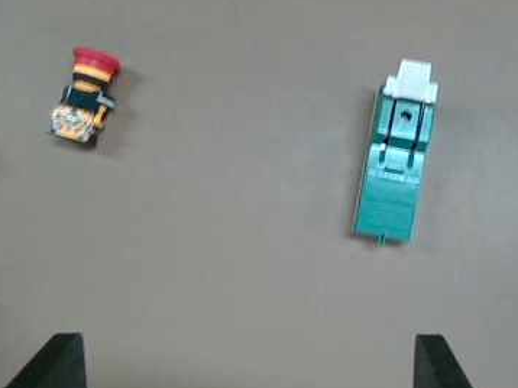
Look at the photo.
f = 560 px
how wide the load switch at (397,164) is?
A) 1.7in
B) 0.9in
A
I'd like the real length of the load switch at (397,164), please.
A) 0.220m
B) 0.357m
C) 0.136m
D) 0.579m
C
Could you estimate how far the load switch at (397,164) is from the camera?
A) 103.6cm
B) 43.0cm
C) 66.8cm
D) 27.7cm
B
